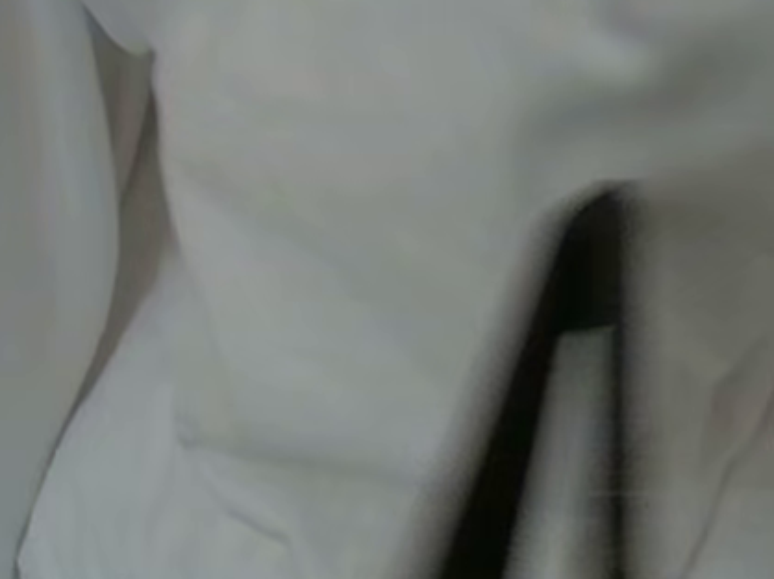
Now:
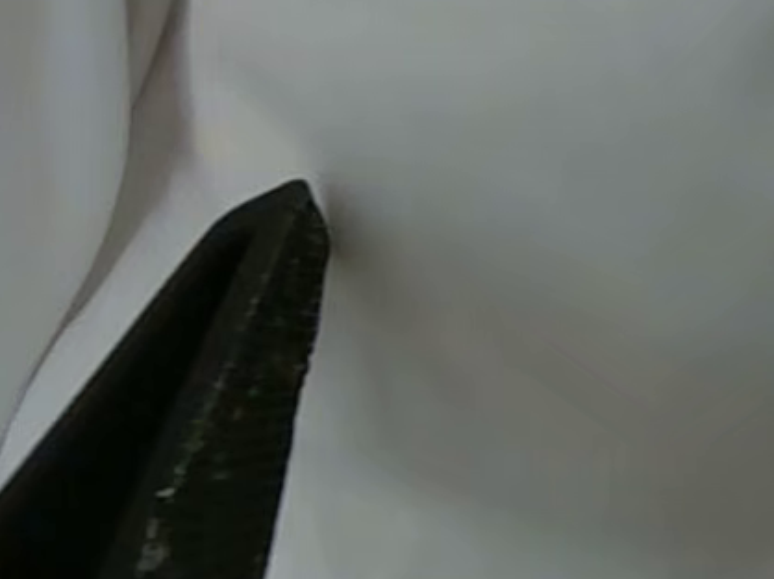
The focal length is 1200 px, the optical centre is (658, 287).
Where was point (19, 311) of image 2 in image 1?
[23, 397]
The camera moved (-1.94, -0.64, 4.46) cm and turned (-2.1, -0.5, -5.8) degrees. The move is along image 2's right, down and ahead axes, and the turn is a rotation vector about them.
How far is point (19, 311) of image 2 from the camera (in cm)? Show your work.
Same point in image 1: (23, 397)
Lens distortion: small
Without the rotation = (23, 397) rotated by (2.1, 0.5, 5.8) degrees = (32, 289)
Shift in y = 289 - 311 = -22 px
Pixels from centre = 289 - 287 = 2 px
Depth = (focal length · move down - pixels from centre · move ahead) / shift = (1200 · (-0.64) - 2 · 4.46) / (-22) = (-768 - 8.92) / (-22) = -776.92 / (-22) = 35.3 cm
